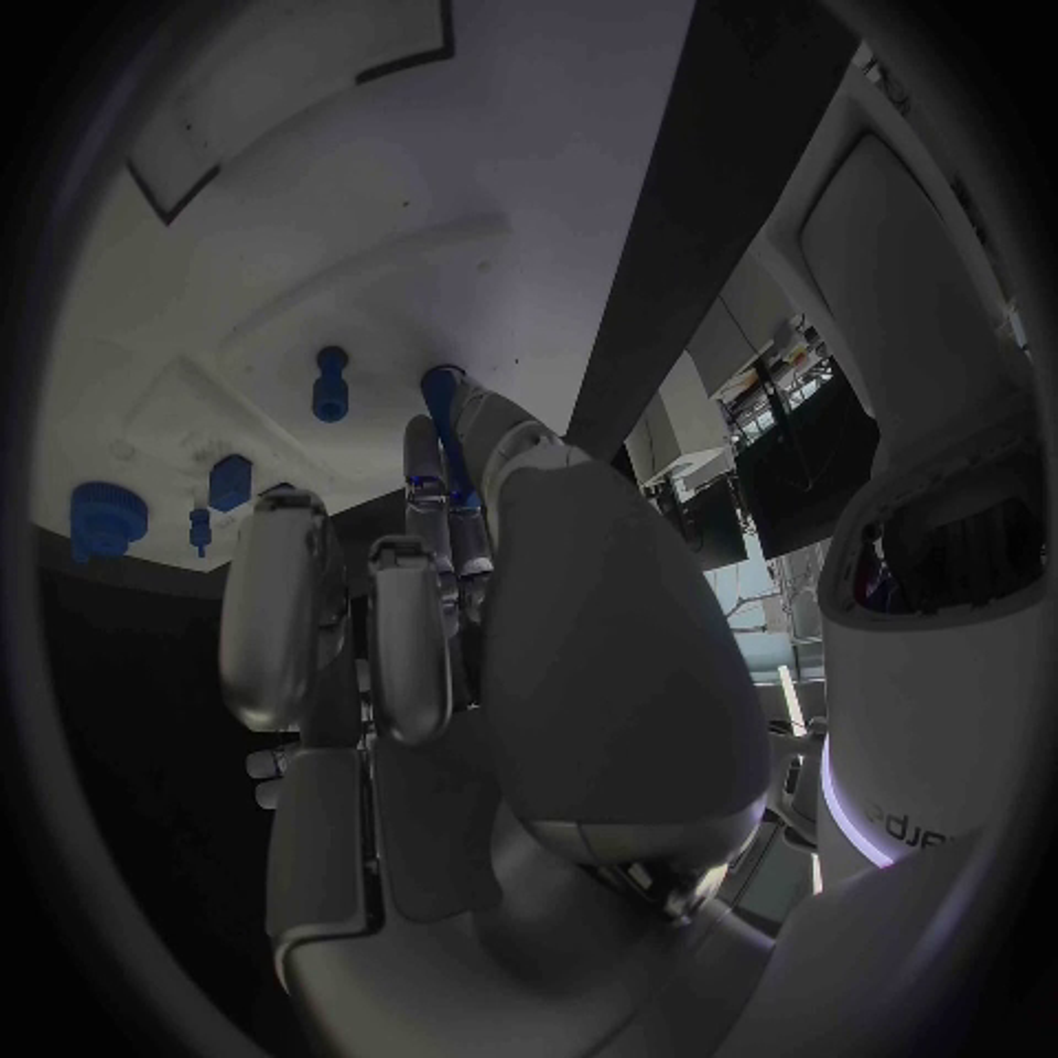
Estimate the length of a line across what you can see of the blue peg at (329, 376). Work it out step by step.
Actual size ≈ 2.3 cm
Opposite edges: (329, 347), (329, 422)
Apparent size = 422 - 347 = 75 px
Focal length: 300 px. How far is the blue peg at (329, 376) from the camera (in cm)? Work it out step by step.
Distance = focal length · actual size / apparent size = 300 · 2.3 / 75 = 9.2 cm
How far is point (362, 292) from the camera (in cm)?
7.7
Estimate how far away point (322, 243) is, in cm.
6.1
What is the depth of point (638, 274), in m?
0.12
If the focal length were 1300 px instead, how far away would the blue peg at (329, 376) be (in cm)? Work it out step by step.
Distance = focal length · actual size / apparent size = 1300 · 2.3 / 75 = 39.9 cm
